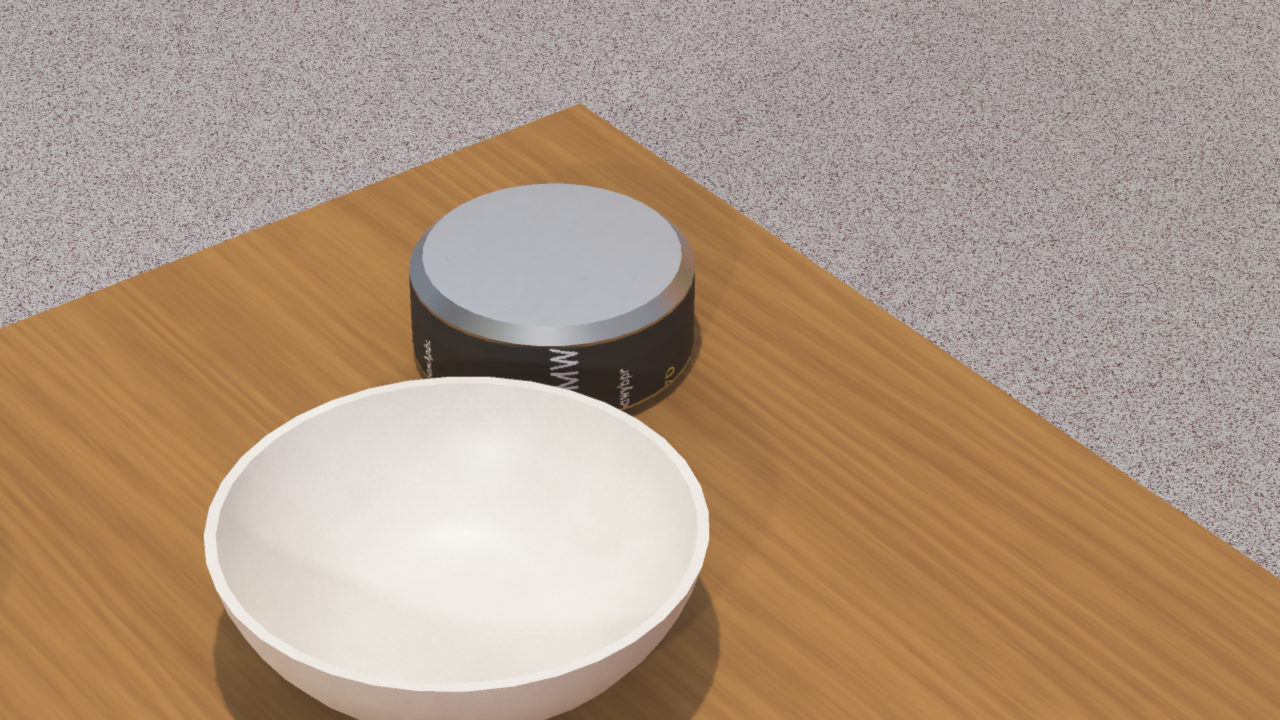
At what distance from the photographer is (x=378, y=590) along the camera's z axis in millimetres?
845

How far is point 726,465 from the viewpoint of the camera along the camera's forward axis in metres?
0.899

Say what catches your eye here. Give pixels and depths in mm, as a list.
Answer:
- bowl (457,549): 859 mm

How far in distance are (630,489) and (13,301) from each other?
1279 millimetres

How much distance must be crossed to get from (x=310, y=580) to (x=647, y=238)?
0.162 m

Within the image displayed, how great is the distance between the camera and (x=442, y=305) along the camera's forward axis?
2.971ft

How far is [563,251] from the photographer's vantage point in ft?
3.037

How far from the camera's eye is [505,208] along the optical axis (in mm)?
945

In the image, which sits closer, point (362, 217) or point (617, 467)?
point (617, 467)

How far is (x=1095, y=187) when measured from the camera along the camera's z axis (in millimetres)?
2175

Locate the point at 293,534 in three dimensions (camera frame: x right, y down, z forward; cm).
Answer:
(-9.3, 4.7, 84.1)

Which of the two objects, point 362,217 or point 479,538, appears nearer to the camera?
point 479,538

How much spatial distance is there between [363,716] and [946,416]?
225mm

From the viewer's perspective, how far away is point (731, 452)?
0.904 metres

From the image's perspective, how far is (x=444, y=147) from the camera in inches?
87.20

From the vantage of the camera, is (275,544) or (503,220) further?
(503,220)

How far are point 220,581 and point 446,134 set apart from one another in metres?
1.457

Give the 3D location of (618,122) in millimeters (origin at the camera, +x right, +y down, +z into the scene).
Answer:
(-15, -171, 2244)
